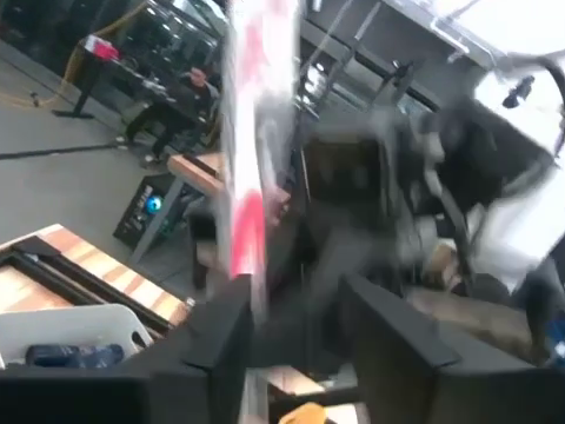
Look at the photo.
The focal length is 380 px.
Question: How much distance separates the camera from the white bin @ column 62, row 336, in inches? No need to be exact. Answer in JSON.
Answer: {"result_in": 20}

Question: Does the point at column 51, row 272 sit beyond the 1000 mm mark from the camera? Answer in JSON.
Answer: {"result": false}

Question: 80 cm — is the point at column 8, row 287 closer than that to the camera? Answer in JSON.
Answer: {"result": true}

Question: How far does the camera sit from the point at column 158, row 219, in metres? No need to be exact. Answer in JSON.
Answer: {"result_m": 2.13}

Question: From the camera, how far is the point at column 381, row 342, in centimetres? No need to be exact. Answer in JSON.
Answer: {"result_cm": 8}

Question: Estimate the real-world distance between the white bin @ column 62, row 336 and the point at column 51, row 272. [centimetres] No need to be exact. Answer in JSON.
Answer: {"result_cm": 18}

